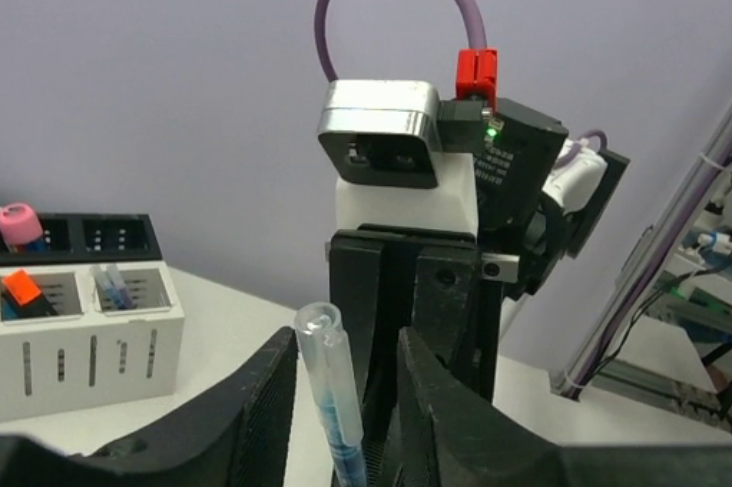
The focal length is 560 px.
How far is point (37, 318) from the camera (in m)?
0.561
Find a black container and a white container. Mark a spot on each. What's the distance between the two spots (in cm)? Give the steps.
Black container: pixel (119, 234), depth ≈ 74.9 cm
White container: pixel (83, 345), depth ≈ 58.8 cm
Difference in the image plane ≈ 13.3 cm
Depth difference = 74.9 - 58.8 = 16.1 cm
Total distance = √(difference in the image plane² + depth difference²) = √(13.3² + 16.1²) = 20.9 cm
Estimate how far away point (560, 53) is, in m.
0.698
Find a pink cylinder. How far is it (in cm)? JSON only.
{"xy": [19, 224], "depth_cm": 65.3}
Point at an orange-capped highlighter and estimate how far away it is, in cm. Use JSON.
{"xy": [22, 290], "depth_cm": 58.8}
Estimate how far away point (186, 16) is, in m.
0.759
